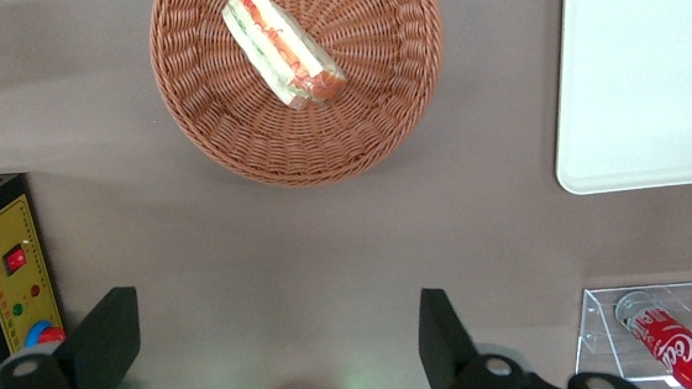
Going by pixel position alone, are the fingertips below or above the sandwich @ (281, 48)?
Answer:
below
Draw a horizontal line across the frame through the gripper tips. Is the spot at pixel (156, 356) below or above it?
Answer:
below
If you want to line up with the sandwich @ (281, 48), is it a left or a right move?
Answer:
left
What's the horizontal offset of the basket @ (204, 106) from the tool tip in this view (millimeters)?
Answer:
left 111 mm
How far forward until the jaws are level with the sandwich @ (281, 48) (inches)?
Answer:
11.3 in
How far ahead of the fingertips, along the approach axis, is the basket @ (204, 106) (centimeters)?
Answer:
37.5 cm
